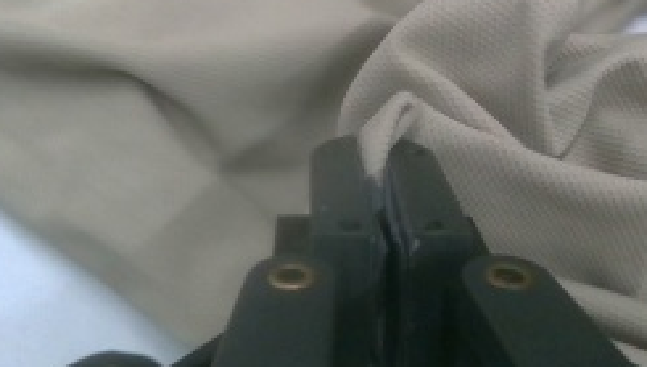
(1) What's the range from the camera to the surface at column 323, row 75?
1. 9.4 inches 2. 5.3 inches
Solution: 2.
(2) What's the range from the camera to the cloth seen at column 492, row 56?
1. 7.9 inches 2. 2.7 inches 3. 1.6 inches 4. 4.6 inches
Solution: 4.
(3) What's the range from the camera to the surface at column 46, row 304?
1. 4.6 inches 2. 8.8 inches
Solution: 1.
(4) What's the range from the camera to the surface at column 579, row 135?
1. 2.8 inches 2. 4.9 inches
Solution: 2.
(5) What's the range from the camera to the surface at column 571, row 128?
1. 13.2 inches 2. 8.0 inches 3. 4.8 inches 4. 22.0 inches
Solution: 3.
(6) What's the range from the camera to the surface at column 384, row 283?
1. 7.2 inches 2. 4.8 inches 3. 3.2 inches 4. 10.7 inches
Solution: 3.
